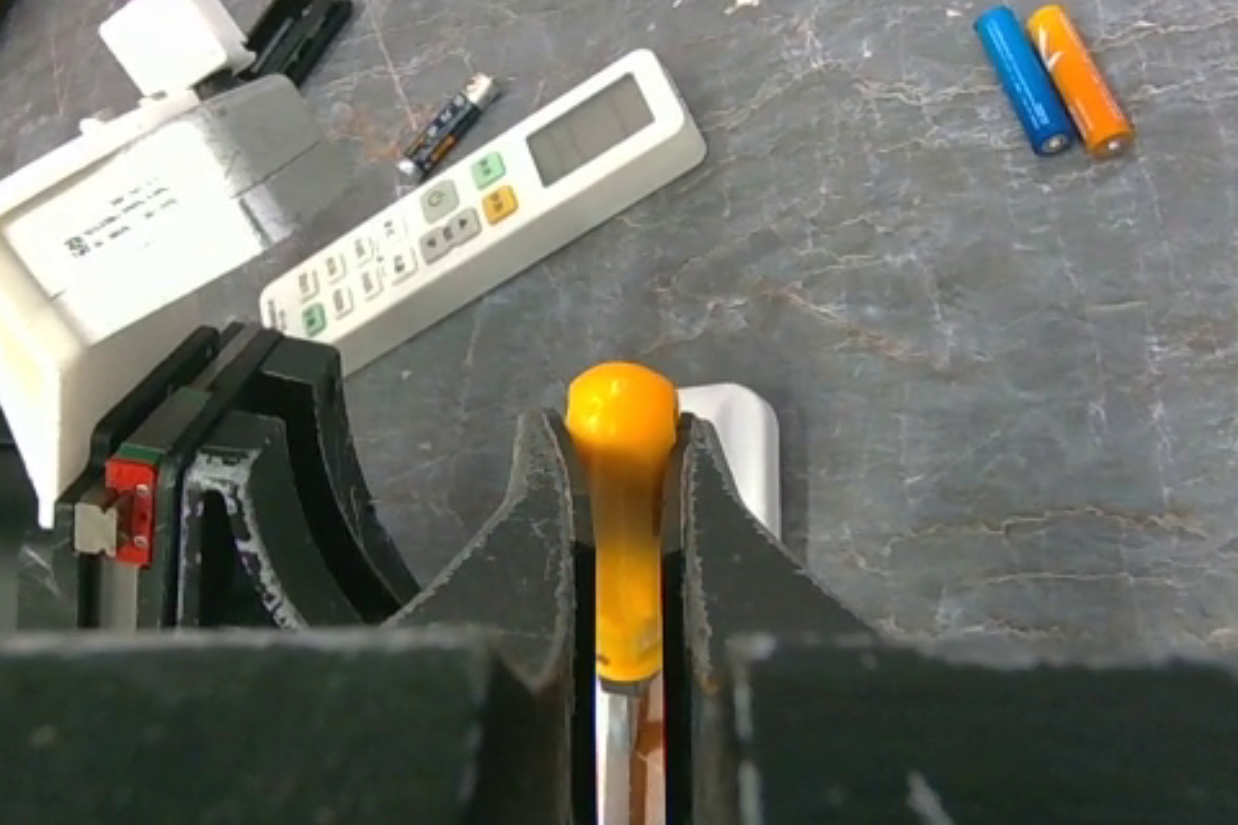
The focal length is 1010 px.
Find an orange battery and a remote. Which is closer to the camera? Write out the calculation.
Orange battery: pixel (1107, 132), depth ≈ 23.6 cm
Remote: pixel (620, 137), depth ≈ 28.6 cm
Compare the depths: 23.6 < 28.6
Closer to the camera: orange battery
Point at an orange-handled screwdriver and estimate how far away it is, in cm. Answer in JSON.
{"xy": [620, 403], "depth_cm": 12.9}
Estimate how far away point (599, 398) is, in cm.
13.0
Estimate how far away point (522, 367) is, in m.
0.29
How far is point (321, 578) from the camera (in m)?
0.19
